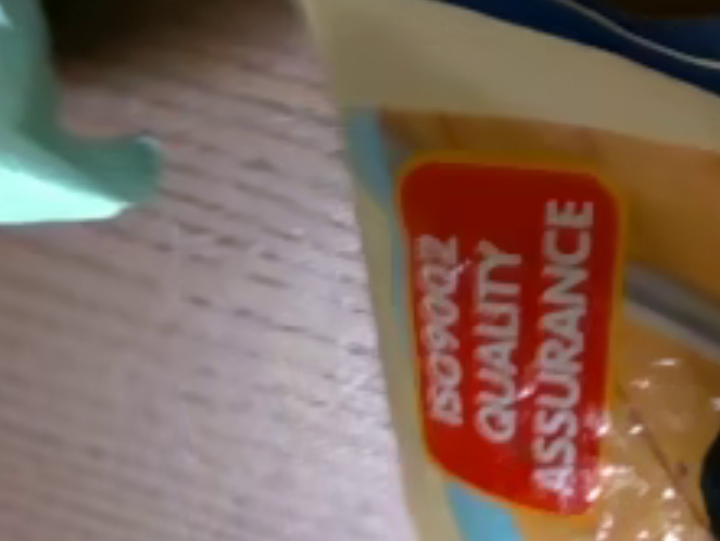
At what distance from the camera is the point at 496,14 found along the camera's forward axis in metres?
0.083

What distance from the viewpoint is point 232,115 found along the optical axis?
135 mm

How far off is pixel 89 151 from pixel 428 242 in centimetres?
4.3

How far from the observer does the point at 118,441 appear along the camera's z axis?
15.5 cm

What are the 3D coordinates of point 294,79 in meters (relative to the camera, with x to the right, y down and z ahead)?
(-0.007, -0.023, 0.131)

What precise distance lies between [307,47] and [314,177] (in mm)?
16

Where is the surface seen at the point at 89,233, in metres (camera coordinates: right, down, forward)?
(-0.033, -0.005, 0.146)

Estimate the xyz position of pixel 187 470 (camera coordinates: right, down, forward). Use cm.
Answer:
(-2.3, 2.8, 15.4)

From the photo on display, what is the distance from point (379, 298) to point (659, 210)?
24mm

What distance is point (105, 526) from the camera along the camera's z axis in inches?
6.34

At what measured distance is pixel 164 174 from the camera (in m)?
0.140

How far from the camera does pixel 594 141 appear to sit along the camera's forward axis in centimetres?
7.9

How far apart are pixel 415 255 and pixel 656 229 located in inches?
0.74

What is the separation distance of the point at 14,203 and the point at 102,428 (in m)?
0.055

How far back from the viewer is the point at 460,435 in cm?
8.7

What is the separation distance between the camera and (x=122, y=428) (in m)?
0.154

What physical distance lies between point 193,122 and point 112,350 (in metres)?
0.034

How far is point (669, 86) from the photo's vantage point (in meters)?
0.084
